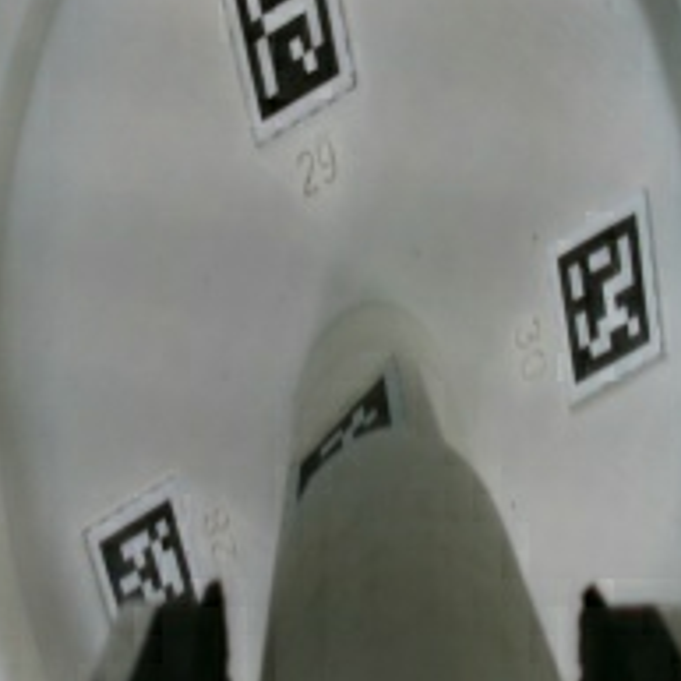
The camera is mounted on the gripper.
what depth is the surface at (548, 471) at
(in centimeters) No need to be exact. Number only.
14

Please estimate how far the surface at (548, 471) lies from the surface at (209, 481). (in centimeters) No need to be exact. Number only.
9

What's the depth to the surface at (520, 393), in centimeters? No need to be exact. Number only.
14

Any idea how far the surface at (421, 209) is from the surface at (202, 474), in centimeters? No need to be exact. Number only.
7

Depth of the surface at (308, 202) from the viewer, in centimeters? No need to be exact. Number only.
13

From where this photo was taken, how far away is the surface at (202, 474), in centimeters? No need to be exact. Number only.
14

